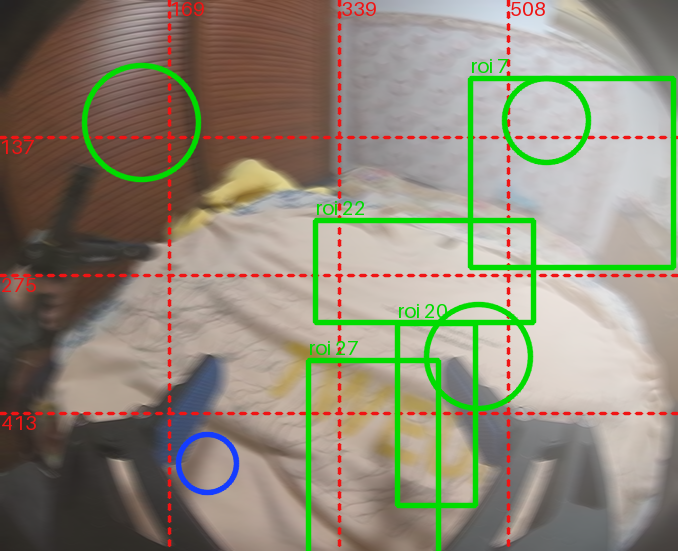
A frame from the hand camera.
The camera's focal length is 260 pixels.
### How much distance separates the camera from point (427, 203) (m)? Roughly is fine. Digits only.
1.2

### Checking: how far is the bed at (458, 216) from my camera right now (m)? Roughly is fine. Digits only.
1.0

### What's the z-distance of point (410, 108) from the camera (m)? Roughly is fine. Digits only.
1.6

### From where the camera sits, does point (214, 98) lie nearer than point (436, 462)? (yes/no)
no

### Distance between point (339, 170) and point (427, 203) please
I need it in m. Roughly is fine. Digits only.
1.3

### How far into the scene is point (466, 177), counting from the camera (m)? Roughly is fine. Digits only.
1.7

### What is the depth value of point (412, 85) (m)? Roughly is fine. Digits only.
1.5

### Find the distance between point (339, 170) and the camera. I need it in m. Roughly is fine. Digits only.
2.3

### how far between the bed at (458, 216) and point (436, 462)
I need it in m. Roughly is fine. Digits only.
1.1

